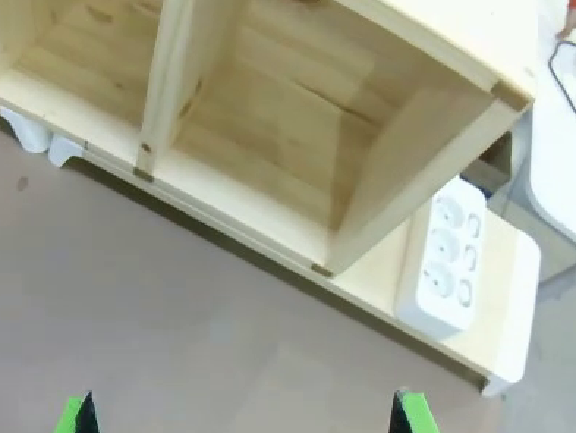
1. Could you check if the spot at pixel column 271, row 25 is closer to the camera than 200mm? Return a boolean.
False
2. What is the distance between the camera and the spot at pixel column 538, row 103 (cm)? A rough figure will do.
91
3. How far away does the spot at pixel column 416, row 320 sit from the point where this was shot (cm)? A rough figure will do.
50
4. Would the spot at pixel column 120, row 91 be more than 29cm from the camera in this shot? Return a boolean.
True
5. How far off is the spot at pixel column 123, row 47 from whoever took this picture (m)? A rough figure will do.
0.53
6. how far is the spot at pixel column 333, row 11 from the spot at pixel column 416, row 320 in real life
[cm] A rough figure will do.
31
